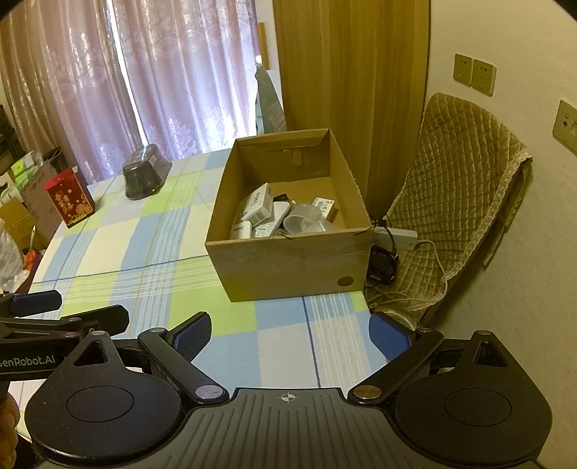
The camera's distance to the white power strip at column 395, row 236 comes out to thirty-three inches.
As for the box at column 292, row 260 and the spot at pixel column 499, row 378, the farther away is the box at column 292, row 260.
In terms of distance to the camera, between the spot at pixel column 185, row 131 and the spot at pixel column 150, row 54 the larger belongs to the spot at pixel column 185, row 131.
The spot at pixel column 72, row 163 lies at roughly fifty-four inches from the camera.
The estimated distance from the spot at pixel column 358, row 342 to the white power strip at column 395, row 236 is twenty-three inches.
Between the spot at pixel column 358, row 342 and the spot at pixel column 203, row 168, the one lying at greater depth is the spot at pixel column 203, row 168.
